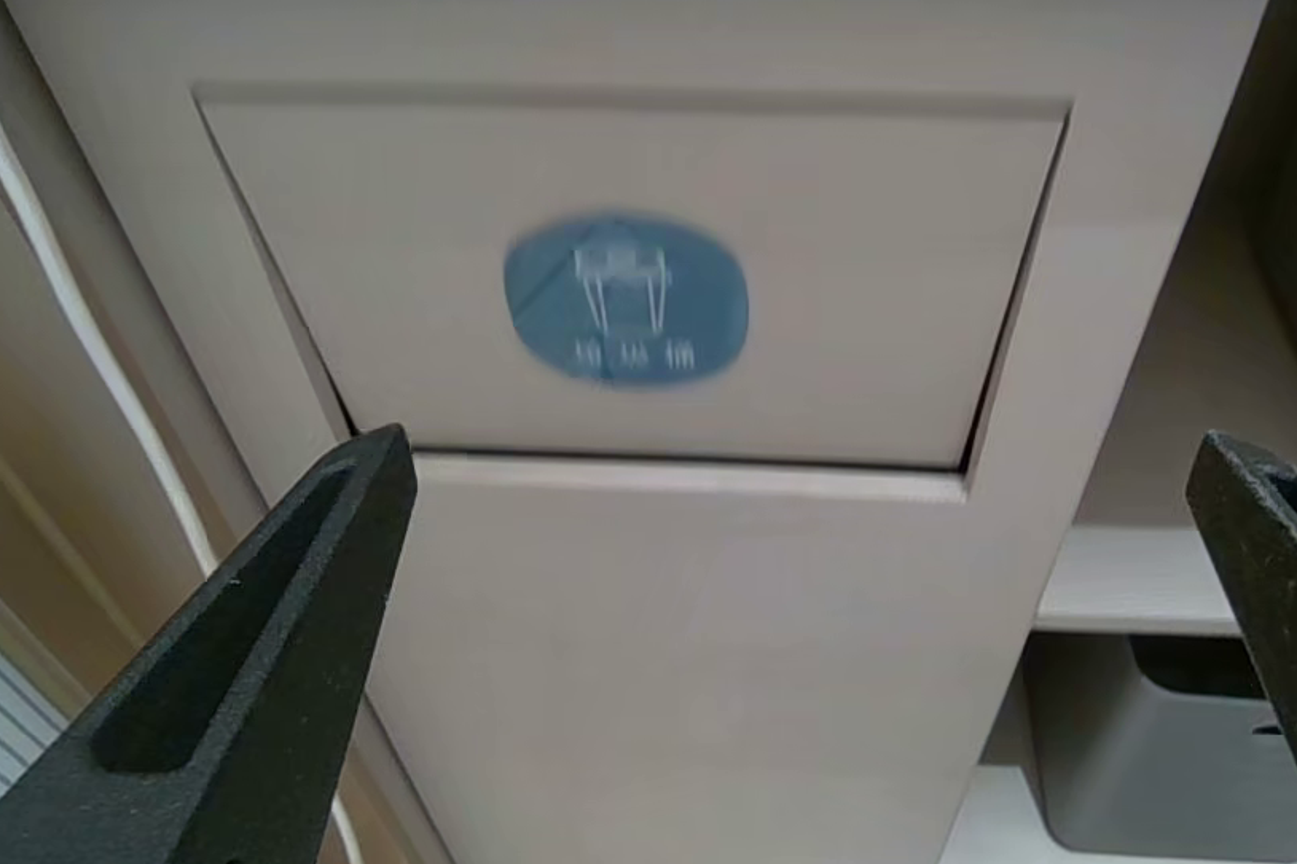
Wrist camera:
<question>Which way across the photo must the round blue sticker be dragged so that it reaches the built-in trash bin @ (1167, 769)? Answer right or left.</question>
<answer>right</answer>
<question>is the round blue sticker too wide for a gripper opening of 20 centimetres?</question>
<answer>no</answer>
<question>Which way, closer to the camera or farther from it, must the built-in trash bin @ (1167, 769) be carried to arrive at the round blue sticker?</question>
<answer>closer</answer>
